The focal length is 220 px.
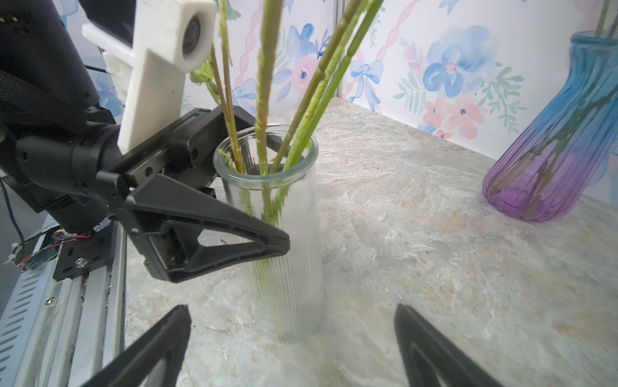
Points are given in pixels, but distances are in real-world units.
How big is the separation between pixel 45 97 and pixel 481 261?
0.457 meters

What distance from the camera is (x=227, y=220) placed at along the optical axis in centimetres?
10.9

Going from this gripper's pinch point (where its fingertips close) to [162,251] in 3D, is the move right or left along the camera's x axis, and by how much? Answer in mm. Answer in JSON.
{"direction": "left", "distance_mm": 71}

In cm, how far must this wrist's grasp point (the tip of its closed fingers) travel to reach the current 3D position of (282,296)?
9.1

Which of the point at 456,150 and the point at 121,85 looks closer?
the point at 121,85

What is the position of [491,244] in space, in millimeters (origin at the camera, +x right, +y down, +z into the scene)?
(287, 69, 311)

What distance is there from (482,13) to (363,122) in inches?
12.00

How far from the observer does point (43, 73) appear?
0.411 ft

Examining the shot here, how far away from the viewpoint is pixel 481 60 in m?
0.461

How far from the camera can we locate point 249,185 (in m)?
0.122

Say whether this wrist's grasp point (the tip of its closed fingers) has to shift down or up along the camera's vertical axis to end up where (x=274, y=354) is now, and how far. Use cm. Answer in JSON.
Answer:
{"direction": "down", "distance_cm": 10.8}

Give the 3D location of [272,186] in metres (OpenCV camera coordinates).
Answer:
(-0.012, -0.004, 0.122)

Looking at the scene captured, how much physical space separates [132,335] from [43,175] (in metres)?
0.194

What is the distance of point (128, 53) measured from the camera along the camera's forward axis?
3.88 inches

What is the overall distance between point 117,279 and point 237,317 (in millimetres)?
189

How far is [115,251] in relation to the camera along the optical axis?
13.46 inches

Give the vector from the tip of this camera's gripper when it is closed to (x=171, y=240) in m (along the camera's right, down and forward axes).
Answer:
(-0.069, -0.025, 0.031)

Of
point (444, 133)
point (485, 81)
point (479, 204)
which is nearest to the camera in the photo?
point (479, 204)

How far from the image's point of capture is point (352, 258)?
1.007 feet

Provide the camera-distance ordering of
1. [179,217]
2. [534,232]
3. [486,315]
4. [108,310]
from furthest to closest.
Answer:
1. [534,232]
2. [108,310]
3. [486,315]
4. [179,217]

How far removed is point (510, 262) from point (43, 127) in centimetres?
50.0

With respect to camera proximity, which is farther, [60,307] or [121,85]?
[60,307]

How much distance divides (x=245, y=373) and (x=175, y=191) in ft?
0.664

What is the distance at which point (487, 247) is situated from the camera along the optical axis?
1.012 ft

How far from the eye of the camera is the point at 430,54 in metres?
0.540

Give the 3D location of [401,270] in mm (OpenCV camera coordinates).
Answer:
(147, 97, 289)

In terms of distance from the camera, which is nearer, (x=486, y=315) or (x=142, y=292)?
(x=486, y=315)
